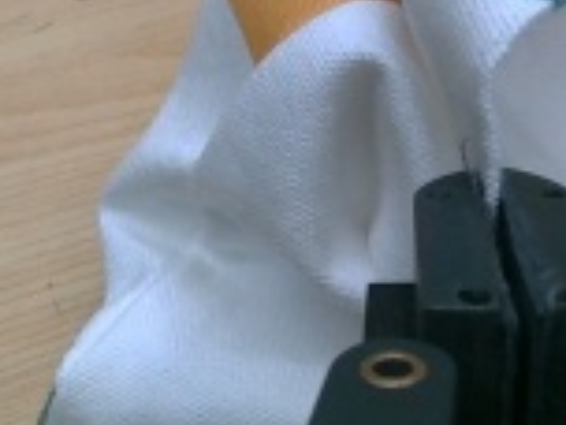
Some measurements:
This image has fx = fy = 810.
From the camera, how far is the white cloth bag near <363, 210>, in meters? 0.110 meters
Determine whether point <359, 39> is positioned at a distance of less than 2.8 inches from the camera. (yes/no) no
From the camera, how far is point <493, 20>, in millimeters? 86 millimeters
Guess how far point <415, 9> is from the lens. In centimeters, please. 9.4 centimeters
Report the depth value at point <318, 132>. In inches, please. 4.0 inches
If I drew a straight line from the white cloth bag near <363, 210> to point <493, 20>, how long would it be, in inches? 1.3 inches
